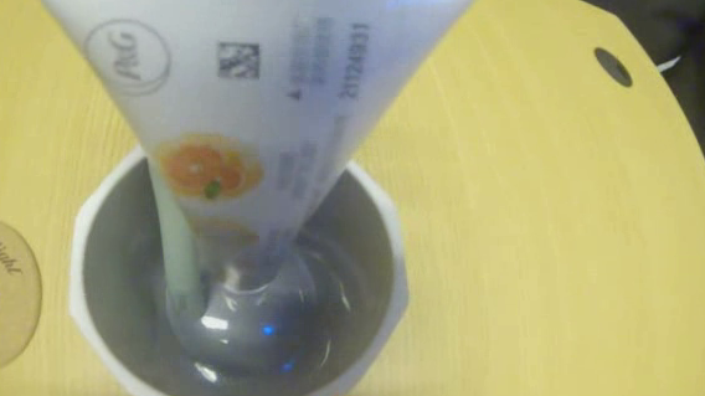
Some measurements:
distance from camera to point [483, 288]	0.199 m
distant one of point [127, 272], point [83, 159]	Point [83, 159]
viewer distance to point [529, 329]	0.199 m
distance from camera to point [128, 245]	0.095 m
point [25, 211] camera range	0.147 m
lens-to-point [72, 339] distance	0.134 m
